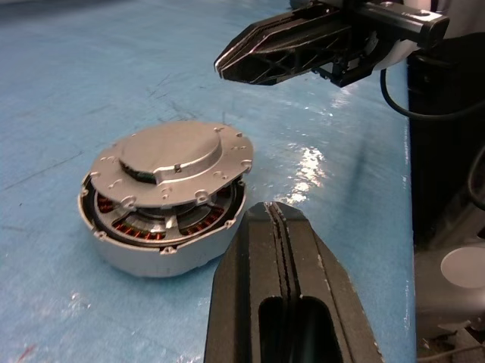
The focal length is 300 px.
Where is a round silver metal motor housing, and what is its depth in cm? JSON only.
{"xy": [162, 197], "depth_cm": 14.4}
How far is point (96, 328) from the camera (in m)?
0.15
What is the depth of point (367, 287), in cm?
17.5
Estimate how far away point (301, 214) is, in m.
0.09
